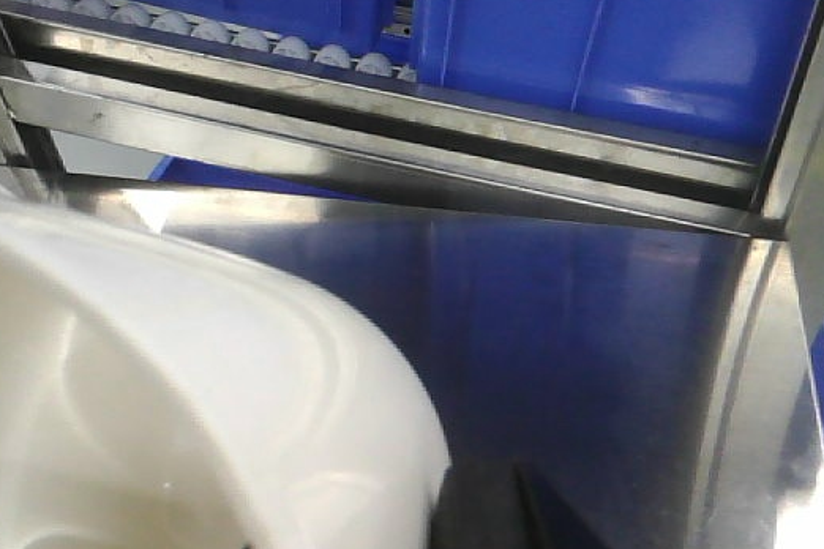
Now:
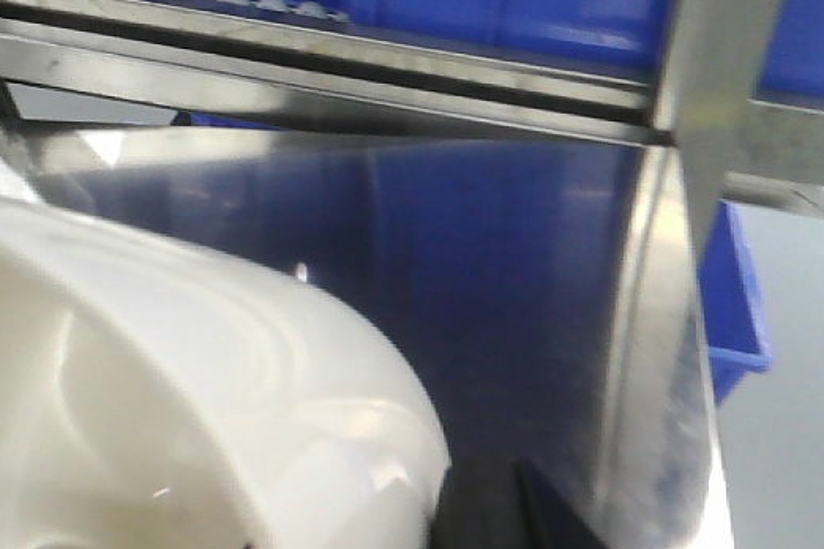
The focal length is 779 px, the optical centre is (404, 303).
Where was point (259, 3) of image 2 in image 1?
[320, 56]
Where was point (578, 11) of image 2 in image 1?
[676, 79]
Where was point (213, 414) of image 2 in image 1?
on the gripper
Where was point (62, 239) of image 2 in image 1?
on the gripper
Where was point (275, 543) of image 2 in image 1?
on the gripper
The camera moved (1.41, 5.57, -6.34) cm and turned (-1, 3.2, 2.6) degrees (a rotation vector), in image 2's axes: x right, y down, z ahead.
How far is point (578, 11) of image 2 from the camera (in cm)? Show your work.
Match in image 1: (676, 79)
Lens distortion: small
Without the rotation = (676, 79) rotated by (1, -3.2, -2.6) degrees = (619, 57)
Shift in y = 57 - 11 = 46 px
Pixels from centre = 57 - 303 = -246 px
Depth = (focal length · move down - pixels from centre · move ahead) / shift = (779 · 5.57 - (-246) · (-6.34)) / 46 = (4339.03 - 1559.64) / 46 = 2779.39 / 46 = 60.4 cm
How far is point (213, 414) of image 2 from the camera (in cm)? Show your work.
Match in image 1: it moves with the camera, so can't triangulate
Depth ≈ 8.0 cm
